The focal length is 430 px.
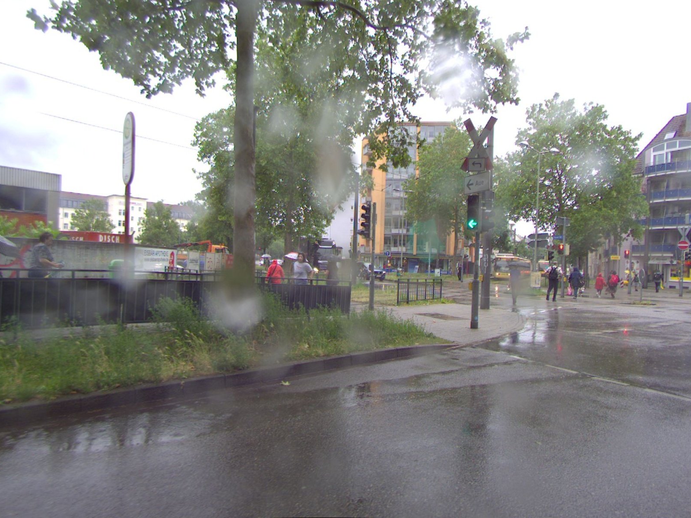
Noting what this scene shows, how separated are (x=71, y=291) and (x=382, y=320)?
561 cm

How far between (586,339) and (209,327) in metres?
7.60

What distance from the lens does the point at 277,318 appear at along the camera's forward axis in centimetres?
723

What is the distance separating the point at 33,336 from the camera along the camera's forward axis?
5901 millimetres

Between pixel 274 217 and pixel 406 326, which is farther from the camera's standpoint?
pixel 274 217

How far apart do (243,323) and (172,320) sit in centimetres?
108

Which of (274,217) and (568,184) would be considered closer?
(568,184)

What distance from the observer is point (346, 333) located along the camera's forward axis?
23.6ft

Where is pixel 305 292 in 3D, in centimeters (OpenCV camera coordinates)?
(-96, 78, 1004)

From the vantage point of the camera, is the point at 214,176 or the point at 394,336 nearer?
the point at 394,336

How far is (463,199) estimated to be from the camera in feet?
35.0

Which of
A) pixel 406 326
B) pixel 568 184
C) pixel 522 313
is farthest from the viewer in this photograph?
pixel 568 184

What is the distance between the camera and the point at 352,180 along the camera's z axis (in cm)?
3205

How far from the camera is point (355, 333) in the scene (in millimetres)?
7681

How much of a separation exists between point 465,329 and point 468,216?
2.67 metres

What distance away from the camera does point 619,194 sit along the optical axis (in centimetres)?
3736

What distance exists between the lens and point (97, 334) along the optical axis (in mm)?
5897

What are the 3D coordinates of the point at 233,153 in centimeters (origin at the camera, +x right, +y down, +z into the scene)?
(-182, -163, 681)

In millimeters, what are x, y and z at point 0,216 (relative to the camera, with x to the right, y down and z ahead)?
(-12734, -1493, 15136)

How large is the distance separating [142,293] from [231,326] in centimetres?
187

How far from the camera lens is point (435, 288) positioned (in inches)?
740

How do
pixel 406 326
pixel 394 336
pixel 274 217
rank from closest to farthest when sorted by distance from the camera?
pixel 394 336, pixel 406 326, pixel 274 217

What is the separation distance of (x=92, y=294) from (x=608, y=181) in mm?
38671
